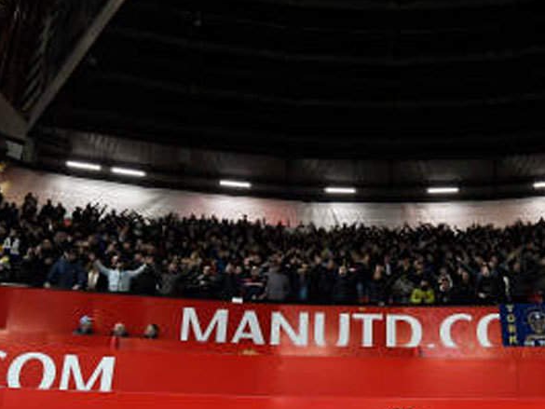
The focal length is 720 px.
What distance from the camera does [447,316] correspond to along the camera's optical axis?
10.8 metres

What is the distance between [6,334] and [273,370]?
452cm

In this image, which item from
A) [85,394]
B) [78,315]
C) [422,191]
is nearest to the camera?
[85,394]

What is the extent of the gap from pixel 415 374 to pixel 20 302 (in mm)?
6487

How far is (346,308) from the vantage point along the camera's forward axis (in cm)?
1116

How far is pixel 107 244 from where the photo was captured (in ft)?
52.3

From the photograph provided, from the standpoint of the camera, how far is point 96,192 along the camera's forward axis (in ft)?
72.4

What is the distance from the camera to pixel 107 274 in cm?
1276

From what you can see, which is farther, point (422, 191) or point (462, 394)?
point (422, 191)

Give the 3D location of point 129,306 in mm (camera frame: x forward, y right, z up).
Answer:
(11629, -2213, -1613)

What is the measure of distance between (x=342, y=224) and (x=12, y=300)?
446 inches

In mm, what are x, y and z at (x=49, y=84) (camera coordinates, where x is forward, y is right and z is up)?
(11095, -3132, 1687)

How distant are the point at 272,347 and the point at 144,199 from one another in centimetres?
1200

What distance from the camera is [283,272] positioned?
1286cm

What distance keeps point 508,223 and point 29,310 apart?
14198 mm

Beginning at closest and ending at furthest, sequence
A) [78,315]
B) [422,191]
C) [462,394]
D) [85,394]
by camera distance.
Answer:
[85,394]
[462,394]
[78,315]
[422,191]

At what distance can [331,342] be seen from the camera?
10.9m

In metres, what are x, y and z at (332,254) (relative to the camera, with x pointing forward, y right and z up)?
(16.34, 1.37, -1.15)

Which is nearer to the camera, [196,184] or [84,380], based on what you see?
[84,380]

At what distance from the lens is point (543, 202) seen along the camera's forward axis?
20760 mm

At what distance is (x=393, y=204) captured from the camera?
22.0 metres

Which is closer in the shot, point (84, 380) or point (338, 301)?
point (84, 380)

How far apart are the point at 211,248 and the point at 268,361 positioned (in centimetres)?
798
